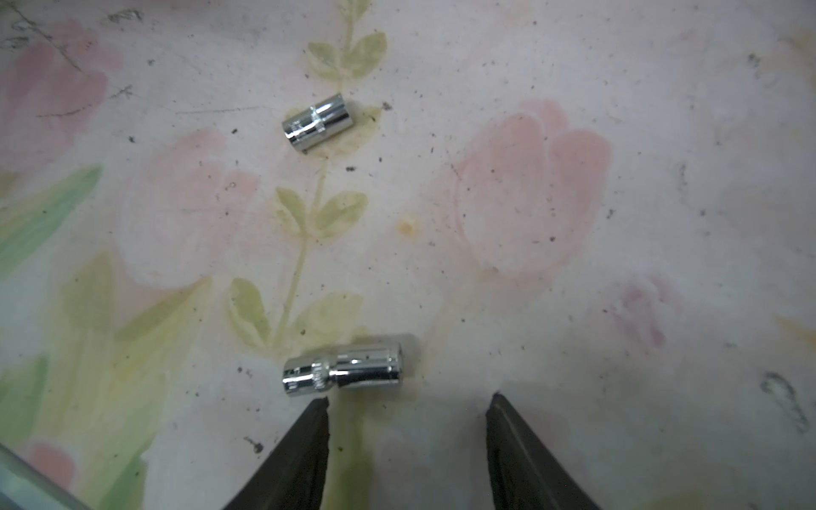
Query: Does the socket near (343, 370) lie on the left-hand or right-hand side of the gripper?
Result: left
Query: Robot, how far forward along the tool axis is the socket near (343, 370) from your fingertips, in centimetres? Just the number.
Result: 1.0
